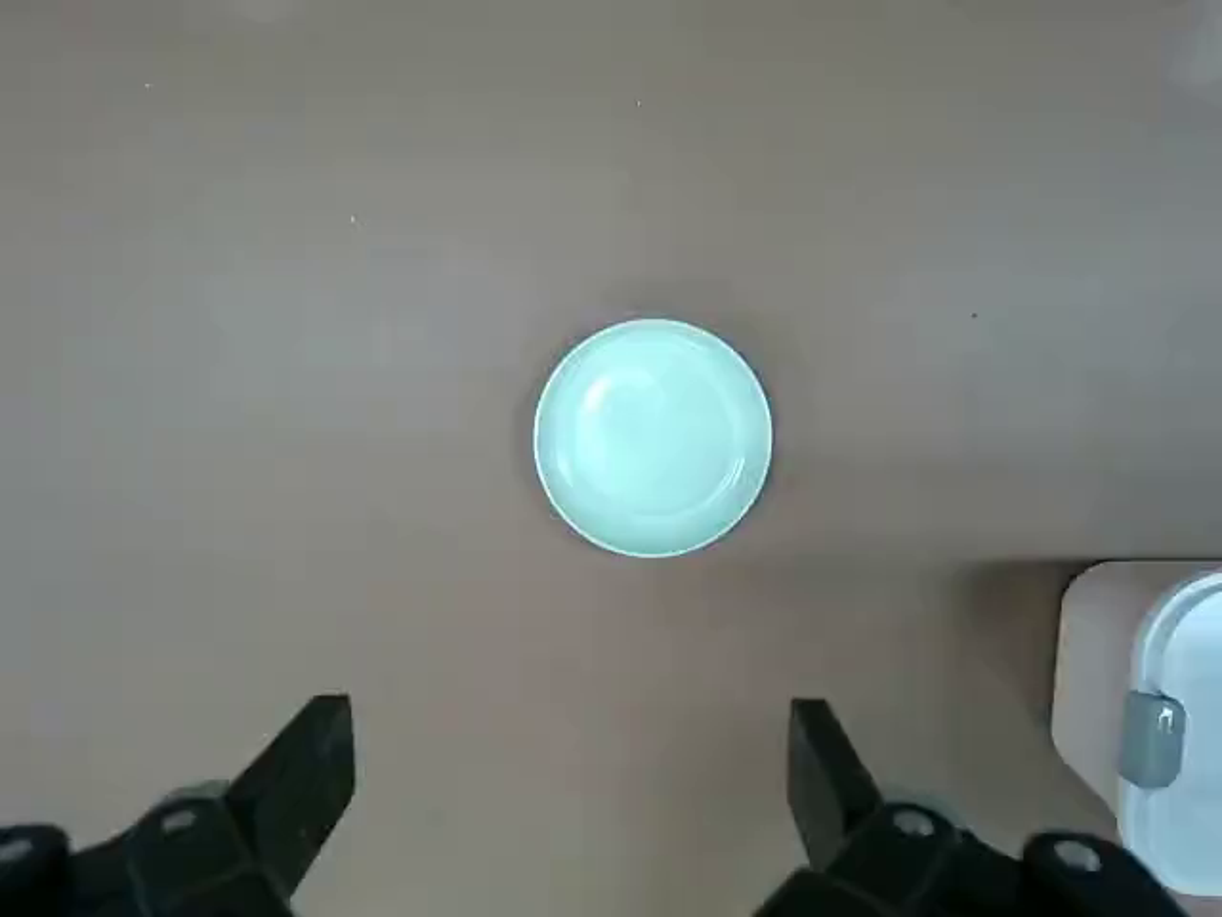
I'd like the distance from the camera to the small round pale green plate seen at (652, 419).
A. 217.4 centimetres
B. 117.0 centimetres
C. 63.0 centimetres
C. 63.0 centimetres
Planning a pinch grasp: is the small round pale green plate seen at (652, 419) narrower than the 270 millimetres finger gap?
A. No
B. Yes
B. Yes
